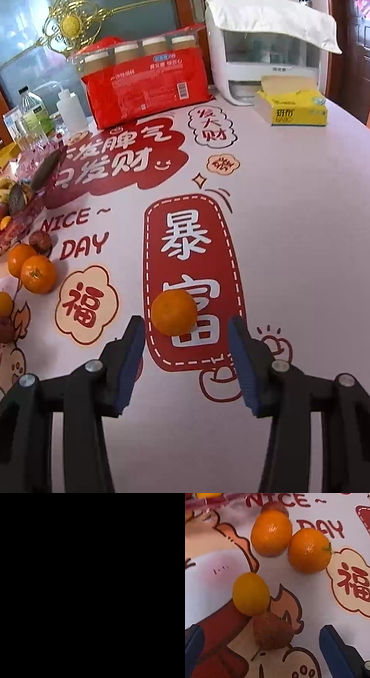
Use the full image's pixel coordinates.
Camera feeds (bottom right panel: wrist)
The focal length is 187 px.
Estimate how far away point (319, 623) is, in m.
0.167
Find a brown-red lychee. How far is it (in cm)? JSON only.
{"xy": [271, 631], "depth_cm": 13.3}
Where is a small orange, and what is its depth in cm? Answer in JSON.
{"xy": [250, 593], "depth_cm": 14.4}
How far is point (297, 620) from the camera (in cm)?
16.6
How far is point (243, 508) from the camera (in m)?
0.223
